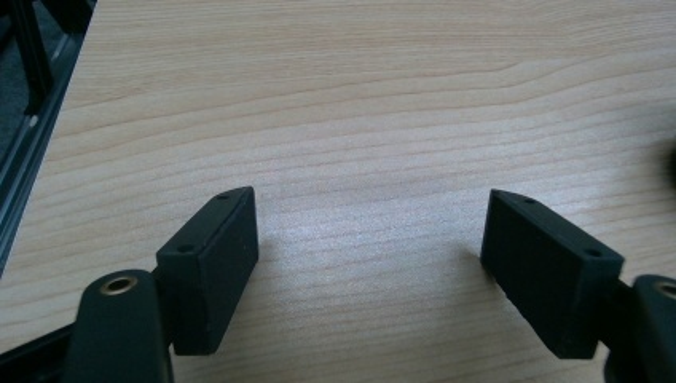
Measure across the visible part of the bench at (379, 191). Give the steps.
True size ~ 22.2 cm
Endpoints: (32, 191), (668, 191)
Size in pixels = 668 - 32 = 636 px
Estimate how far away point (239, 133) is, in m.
0.13
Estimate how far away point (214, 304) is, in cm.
6.7
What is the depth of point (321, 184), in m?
0.12
